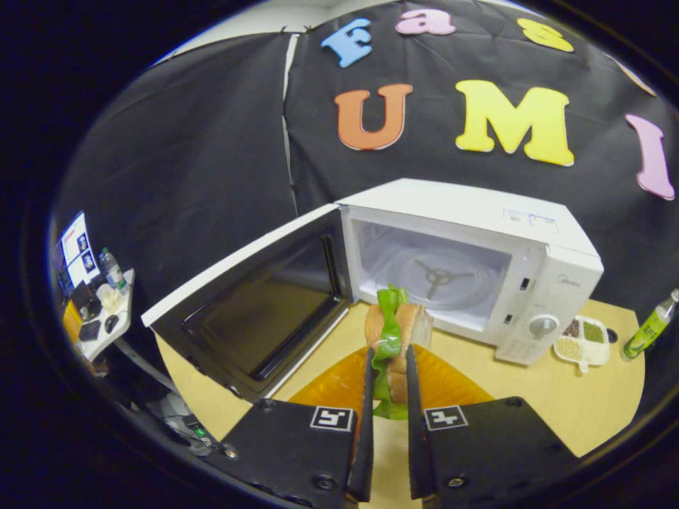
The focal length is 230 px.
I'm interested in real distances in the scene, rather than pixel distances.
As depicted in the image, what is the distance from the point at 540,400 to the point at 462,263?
0.403 meters

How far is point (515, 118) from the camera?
0.355 m

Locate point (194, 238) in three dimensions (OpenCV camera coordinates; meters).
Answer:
(-0.681, -0.085, 0.892)

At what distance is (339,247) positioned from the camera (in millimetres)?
409

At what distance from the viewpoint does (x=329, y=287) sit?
423 mm

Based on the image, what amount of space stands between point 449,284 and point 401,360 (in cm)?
36.6

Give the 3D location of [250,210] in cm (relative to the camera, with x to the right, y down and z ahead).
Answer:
(-41.9, -22.8, 98.0)

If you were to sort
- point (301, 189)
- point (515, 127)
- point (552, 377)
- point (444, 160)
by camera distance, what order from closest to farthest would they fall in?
1. point (552, 377)
2. point (515, 127)
3. point (444, 160)
4. point (301, 189)

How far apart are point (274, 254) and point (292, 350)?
0.597ft

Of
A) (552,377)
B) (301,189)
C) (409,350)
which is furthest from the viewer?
(301,189)

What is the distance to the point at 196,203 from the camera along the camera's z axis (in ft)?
2.804

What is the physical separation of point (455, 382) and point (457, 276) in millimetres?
428

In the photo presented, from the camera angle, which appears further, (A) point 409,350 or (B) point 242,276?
(B) point 242,276

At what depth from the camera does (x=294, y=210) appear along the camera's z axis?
0.984 metres

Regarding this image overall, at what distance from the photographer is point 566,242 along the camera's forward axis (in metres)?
0.175

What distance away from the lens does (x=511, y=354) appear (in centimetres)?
24.7

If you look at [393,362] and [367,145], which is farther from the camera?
[367,145]

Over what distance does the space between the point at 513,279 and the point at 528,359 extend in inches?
6.50

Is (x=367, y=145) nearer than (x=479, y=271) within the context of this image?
No

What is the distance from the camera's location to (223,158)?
0.856 m

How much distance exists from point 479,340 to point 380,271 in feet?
0.900

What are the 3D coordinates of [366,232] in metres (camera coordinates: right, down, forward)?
(0.060, -0.056, 0.500)

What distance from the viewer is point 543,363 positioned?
9.04 inches
